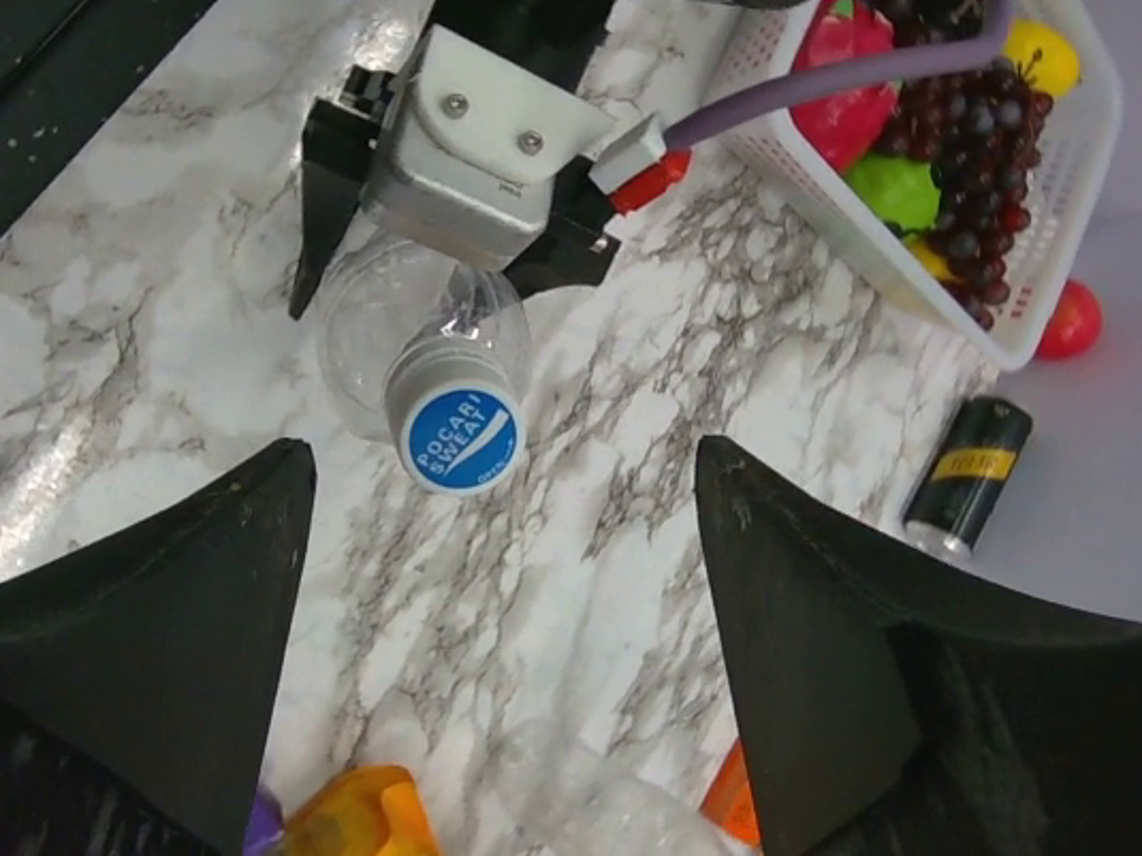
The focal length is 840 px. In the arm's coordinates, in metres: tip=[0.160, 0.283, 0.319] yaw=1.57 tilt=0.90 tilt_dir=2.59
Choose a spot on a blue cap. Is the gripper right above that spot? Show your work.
Blue cap: at (453, 436)
Where the gripper would land: (409, 420)
Offset right in the picture ≈ 0.010 m
Offset up in the picture ≈ -0.004 m
Picture right, in the arm's axes = (cos(yaw), sin(yaw)) = (cos(1.57), sin(1.57)) = (0.001, 1.000)
Picture up, in the arm's axes = (-sin(yaw), cos(yaw)) = (-1.000, 0.001)
Move = offset right × picture right + offset up × picture up = 0.010 × (0.001, 1.000) + (-0.004) × (-1.000, 0.001) = (0.004, 0.010) m
New position = tip + move = (0.160, 0.283) + (0.004, 0.010) = (0.164, 0.293) m
Distance to move = √(0.004² + 0.010²) = 0.011 m
Lined up (within 0.02 m)? 0.011 < 0.02, so yes
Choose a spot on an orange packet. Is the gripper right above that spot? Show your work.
Orange packet: at (359, 814)
Where the gripper would land: (409, 420)
Offset right in the picture ≈ 0.066 m, after correcting for the viewing angle (in raw pixels, the point is left of the landing spot)
Offset up in the picture ≈ -0.265 m
Picture right, in the arm's axes = (cos(yaw), sin(yaw)) = (cos(1.57), sin(1.57)) = (0.001, 1.000)
Picture up, in the arm's axes = (-sin(yaw), cos(yaw)) = (-1.000, 0.001)
Move = offset right × picture right + offset up × picture up = 0.066 × (0.001, 1.000) + (-0.265) × (-1.000, 0.001) = (0.265, 0.066) m
New position = tip + move = (0.160, 0.283) + (0.265, 0.066) = (0.425, 0.349) m
Distance to move = √(0.265² + 0.066²) = 0.273 m
Lined up (within 0.02 m)? 0.273 ≥ 0.02, so no
